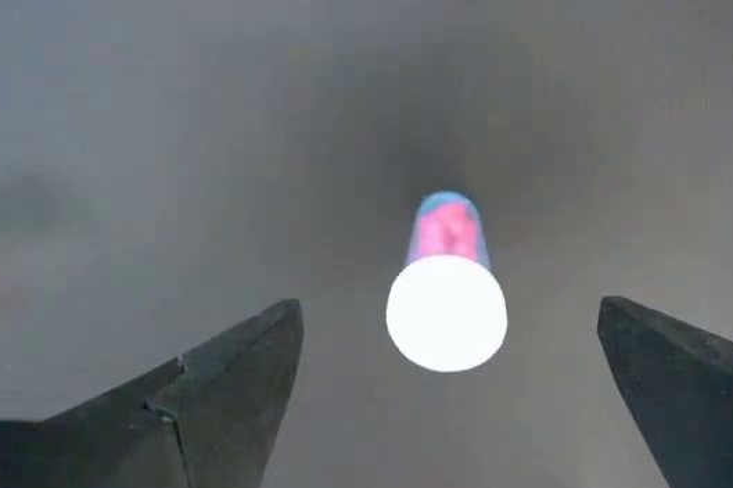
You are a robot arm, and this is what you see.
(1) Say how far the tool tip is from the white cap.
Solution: 0.012 m.
